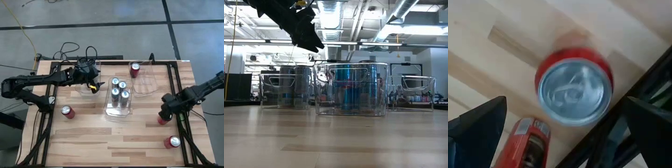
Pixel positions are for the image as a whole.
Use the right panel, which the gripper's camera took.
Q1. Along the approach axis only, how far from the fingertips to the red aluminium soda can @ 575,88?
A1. 17 millimeters.

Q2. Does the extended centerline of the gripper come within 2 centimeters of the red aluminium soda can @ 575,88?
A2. Yes.

